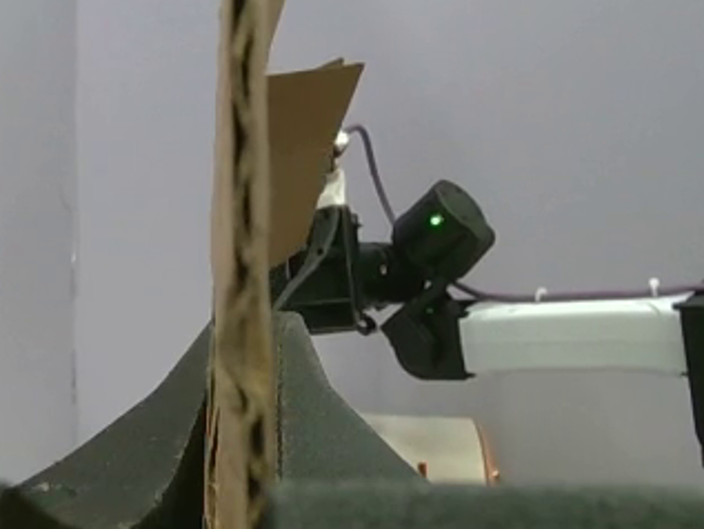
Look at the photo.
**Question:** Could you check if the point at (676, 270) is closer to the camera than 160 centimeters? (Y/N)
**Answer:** Y.

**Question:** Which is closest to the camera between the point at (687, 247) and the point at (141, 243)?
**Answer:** Going with the point at (687, 247).

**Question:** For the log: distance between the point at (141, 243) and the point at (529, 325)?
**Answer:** My estimate is 55.9 centimeters.

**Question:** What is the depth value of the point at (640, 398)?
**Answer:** Estimated at 96.7 centimeters.

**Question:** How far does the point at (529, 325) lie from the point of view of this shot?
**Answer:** The point at (529, 325) sits about 65.6 centimeters away.

